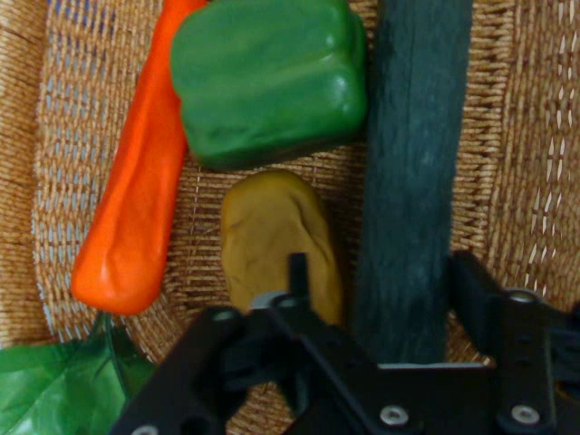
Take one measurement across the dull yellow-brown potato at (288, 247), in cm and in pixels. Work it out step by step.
True size ≈ 4.6 cm
Edge pixels: (222, 247), (333, 247)
Size in pixels = 333 - 222 = 111 px
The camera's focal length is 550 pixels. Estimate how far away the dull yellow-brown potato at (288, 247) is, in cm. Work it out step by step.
Depth = focal length × true size / size in pixels = 550 × 4.6 / 111 = 22.8 cm
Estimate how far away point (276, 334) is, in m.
0.14
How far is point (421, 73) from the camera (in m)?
0.19
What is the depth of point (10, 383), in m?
0.22
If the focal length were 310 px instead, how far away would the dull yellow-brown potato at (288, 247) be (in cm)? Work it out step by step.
Depth = focal length × true size / size in pixels = 310 × 4.6 / 111 = 12.8 cm
